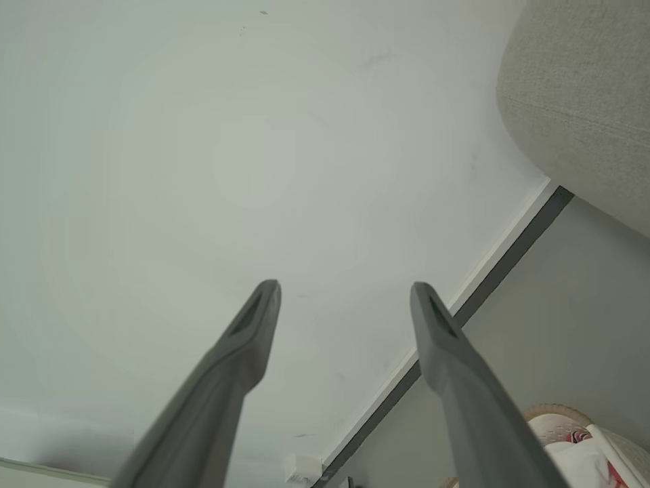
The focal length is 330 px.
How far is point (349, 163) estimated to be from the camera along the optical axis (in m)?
0.552

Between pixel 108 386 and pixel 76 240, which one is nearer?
pixel 76 240

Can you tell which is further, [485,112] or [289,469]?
[289,469]

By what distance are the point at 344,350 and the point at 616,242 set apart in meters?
0.567

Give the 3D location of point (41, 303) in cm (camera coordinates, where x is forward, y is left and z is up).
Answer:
(67.0, 57.1, -12.1)

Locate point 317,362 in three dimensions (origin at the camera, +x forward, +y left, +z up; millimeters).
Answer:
(778, 20, -289)

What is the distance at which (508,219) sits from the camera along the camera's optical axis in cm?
60.9

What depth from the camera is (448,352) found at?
0.248ft

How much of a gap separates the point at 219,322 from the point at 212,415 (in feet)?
2.253

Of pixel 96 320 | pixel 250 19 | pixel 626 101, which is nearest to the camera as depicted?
pixel 626 101

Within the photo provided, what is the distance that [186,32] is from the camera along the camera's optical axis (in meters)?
0.465

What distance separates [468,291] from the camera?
0.678 metres

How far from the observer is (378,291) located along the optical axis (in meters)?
0.680

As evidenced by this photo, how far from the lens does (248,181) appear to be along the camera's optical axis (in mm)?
564

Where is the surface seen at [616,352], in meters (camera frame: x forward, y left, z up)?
(0.418, -0.417, -0.153)

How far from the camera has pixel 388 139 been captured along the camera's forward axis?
0.536m

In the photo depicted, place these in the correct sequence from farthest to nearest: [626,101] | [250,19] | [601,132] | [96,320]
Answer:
[96,320]
[250,19]
[601,132]
[626,101]

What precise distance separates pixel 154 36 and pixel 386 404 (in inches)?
35.80

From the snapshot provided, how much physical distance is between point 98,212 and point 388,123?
0.508m

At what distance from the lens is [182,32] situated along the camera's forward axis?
46.5 cm

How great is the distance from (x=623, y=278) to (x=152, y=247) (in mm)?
785

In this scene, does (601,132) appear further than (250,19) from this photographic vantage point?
No

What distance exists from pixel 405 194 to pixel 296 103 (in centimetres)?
23.2
